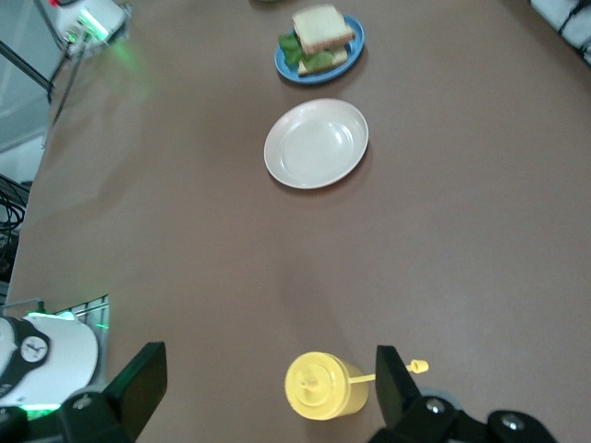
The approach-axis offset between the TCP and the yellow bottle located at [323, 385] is 15.4 cm.
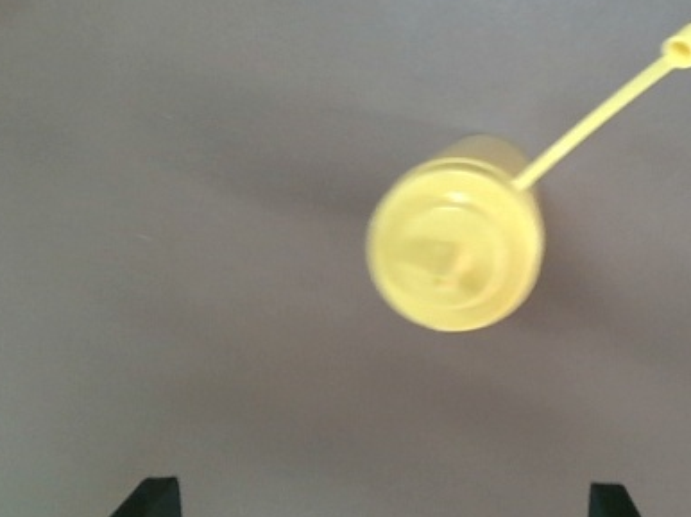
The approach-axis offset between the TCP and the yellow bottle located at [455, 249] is 8.4 cm.
